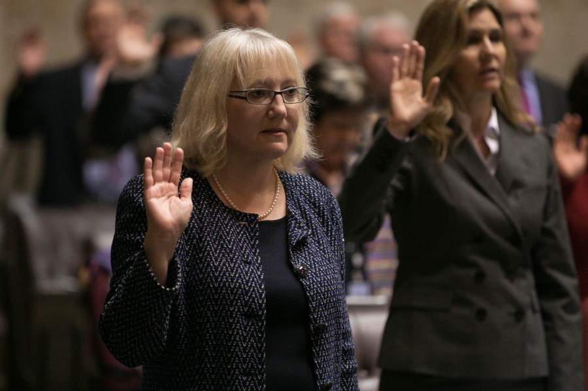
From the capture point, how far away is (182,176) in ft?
16.0

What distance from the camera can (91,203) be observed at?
12.8 meters

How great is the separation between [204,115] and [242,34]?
0.78ft

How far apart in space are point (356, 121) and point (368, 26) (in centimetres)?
401

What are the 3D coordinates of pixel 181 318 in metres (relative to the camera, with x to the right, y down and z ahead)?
(-0.26, 0.28, 4.55)

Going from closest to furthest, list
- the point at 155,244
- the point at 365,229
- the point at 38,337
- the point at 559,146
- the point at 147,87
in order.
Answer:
the point at 155,244 < the point at 365,229 < the point at 559,146 < the point at 147,87 < the point at 38,337

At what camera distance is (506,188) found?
20.0 ft

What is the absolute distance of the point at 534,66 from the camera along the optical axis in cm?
1747

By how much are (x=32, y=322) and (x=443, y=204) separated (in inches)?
232

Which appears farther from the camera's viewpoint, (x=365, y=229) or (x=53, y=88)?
(x=53, y=88)

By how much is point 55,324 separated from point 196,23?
2.20 metres

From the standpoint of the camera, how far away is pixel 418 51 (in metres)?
6.00

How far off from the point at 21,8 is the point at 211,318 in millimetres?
13216

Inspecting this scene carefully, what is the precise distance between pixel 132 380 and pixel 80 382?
1820mm

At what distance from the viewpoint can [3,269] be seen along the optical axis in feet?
40.8

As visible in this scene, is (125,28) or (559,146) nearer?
(559,146)

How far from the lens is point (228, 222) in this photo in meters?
4.77

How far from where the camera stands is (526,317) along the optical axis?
599 centimetres

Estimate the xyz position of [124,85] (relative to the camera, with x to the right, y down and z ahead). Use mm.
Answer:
(-996, -649, 11641)

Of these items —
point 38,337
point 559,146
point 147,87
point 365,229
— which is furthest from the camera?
point 38,337

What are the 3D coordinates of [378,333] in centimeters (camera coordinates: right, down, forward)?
(30, 50, 714)

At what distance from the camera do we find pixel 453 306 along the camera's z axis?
5.91 meters

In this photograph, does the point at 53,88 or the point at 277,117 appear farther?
the point at 53,88
